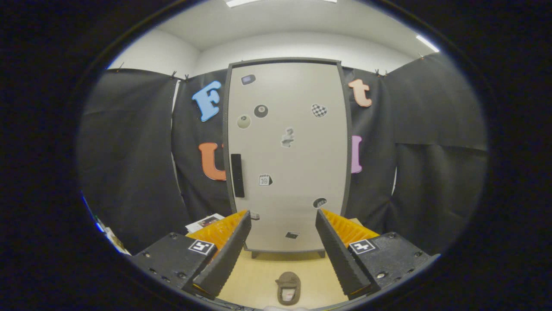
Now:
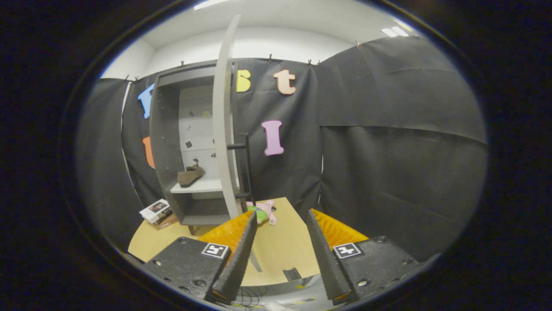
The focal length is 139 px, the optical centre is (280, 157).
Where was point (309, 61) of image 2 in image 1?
[377, 71]
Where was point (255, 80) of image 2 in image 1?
hidden
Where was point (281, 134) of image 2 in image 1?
[360, 151]
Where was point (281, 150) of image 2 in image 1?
[359, 168]
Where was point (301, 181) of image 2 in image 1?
[373, 201]
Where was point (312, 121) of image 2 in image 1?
[388, 137]
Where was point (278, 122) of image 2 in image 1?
[359, 138]
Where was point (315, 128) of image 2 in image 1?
[391, 145]
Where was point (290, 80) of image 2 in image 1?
[365, 91]
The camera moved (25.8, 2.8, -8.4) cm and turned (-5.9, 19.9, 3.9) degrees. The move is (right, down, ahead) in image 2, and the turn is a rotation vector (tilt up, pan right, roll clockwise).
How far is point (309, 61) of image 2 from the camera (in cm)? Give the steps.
Match in image 1: (377, 71)
Lens distortion: too large to triangulate
Estimated depth ~ 107.7 cm
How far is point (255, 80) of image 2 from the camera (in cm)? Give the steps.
Match in image 1: hidden, so can't triangulate
Estimated depth ~ 102.6 cm
